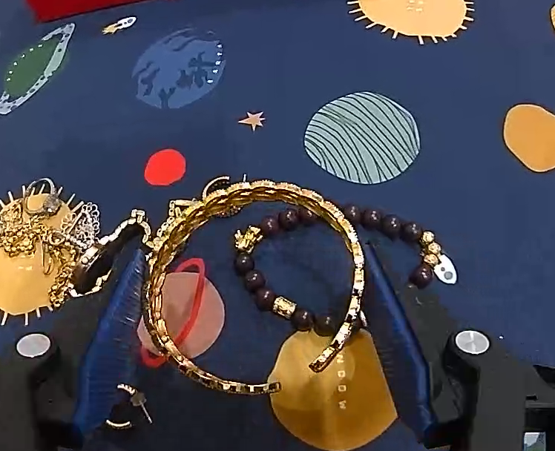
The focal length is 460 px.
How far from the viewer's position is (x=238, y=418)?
150 mm

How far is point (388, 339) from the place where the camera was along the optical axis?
0.307ft

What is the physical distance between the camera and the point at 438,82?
0.650 ft

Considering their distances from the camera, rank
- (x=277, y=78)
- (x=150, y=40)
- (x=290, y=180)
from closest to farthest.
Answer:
1. (x=290, y=180)
2. (x=277, y=78)
3. (x=150, y=40)

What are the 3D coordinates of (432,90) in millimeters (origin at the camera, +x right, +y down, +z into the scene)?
(72, -60, 196)

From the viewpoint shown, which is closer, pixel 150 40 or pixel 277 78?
pixel 277 78

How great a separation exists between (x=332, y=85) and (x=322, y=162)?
4.2 cm

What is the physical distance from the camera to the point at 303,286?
0.168 m

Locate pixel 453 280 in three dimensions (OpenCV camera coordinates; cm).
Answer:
(6.4, 2.2, 16.0)

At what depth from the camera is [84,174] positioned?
202mm

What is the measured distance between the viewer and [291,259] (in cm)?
17.3

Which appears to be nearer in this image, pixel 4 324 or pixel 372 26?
pixel 4 324

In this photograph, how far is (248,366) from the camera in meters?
0.158

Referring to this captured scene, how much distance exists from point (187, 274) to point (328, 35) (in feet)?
0.450

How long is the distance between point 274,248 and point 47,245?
10.0cm

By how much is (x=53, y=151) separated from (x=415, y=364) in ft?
0.657

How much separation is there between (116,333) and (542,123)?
7.47 inches

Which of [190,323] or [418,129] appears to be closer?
[190,323]

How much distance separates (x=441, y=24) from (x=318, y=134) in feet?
0.313

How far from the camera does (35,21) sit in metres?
0.264

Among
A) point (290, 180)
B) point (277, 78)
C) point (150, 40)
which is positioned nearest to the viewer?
point (290, 180)

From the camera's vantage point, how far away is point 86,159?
0.674 feet

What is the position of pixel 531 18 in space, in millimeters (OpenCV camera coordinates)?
(144, -108, 209)
